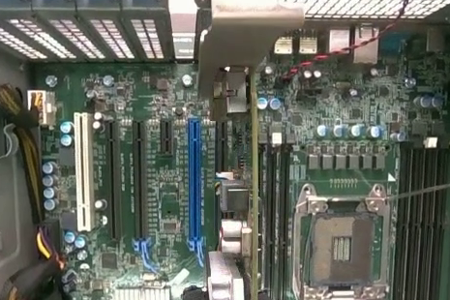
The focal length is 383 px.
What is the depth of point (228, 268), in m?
0.138
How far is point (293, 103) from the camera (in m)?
0.287
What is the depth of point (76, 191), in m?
0.276
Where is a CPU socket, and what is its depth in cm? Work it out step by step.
Pixel: (345, 250)
Opposite edges: (292, 247), (388, 247)
Span in pixels = 388 - 292 = 96 px
Actual span ~ 7.7 cm
Depth = focal length * actual span / span in pixels = 383 * 7.7 / 96 = 30.7 cm
